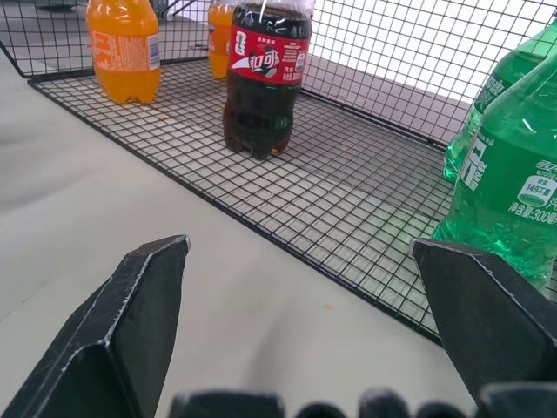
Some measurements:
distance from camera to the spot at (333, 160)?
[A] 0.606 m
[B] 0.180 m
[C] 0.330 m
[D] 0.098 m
C
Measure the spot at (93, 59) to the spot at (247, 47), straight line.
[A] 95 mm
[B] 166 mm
B
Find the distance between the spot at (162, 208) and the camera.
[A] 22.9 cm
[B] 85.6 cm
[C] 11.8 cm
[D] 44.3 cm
A
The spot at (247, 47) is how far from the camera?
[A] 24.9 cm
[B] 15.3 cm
A
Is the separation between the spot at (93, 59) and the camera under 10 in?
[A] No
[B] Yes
A
